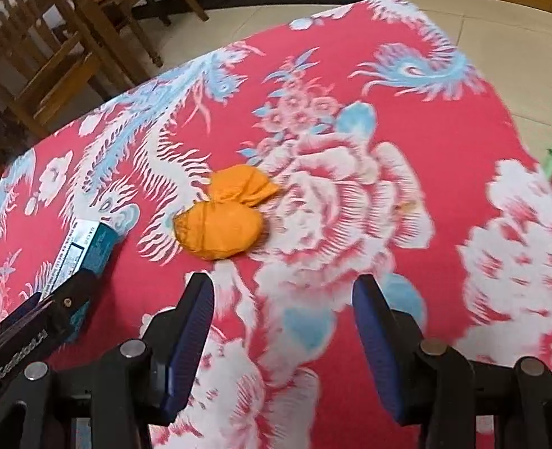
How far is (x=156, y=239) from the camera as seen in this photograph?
0.766 feet

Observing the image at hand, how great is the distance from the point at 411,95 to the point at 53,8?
3.967 feet

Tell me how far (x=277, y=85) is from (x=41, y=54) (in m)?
1.011

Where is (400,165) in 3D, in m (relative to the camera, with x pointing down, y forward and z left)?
(-0.034, 0.196, -0.074)

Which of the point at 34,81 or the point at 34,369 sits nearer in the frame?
the point at 34,369

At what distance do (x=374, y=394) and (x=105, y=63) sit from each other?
1.259 metres

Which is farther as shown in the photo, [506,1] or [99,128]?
[506,1]

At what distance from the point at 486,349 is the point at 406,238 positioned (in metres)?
0.073

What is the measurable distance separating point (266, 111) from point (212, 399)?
203 millimetres

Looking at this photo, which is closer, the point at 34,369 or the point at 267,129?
the point at 34,369

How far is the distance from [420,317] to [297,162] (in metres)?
0.124

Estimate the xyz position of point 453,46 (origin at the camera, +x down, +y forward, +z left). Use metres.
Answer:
(-0.142, 0.227, -0.145)

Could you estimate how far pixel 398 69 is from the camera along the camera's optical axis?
23.4 cm

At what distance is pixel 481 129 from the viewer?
18.6 centimetres

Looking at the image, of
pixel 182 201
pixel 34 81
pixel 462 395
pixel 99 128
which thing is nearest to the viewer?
pixel 462 395

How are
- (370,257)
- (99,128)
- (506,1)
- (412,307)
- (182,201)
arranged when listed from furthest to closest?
(506,1) > (99,128) > (182,201) > (370,257) > (412,307)

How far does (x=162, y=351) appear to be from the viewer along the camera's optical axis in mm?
79

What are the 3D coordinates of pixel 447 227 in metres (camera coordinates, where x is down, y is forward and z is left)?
(0.003, 0.169, -0.091)

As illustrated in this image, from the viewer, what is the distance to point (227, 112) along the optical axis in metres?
0.273

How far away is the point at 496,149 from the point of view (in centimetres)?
17.6

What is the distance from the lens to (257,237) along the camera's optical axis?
0.206 m

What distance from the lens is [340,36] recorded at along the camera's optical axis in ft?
0.909

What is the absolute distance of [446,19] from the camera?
40.36 inches
